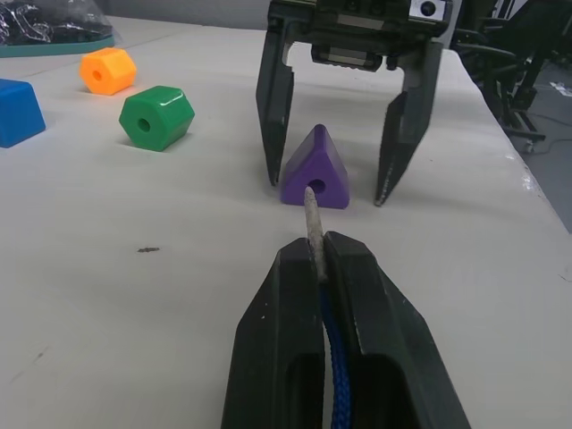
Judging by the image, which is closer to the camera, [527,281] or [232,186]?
[527,281]

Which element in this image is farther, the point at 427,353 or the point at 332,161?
the point at 332,161

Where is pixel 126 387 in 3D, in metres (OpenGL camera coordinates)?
(-0.042, -0.045, -0.091)

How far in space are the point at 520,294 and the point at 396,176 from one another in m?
0.066

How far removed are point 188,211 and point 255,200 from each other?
31 mm

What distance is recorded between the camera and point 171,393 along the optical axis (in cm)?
9.0

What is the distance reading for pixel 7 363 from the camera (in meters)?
0.095

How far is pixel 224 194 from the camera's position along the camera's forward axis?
0.168 metres

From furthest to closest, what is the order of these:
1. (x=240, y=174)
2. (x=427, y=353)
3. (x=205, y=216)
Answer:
(x=240, y=174) > (x=205, y=216) > (x=427, y=353)

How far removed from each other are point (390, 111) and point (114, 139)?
0.520 ft

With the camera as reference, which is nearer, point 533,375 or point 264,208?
point 533,375

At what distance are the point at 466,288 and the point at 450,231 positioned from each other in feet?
0.109

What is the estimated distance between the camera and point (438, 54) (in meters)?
0.154

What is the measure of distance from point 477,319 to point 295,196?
0.086 metres

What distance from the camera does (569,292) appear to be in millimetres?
127

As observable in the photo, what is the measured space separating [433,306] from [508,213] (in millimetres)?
82

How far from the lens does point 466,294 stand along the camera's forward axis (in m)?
0.124

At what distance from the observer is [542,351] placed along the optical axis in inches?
4.19

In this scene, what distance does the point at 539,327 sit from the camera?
0.114m

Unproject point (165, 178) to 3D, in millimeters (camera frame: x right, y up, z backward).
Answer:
(-61, 18, -177)

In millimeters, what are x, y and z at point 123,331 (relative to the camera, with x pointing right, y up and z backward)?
(-49, -35, -105)

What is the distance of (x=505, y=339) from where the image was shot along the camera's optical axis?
10.9 centimetres

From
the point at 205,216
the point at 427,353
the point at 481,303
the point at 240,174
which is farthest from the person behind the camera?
the point at 240,174
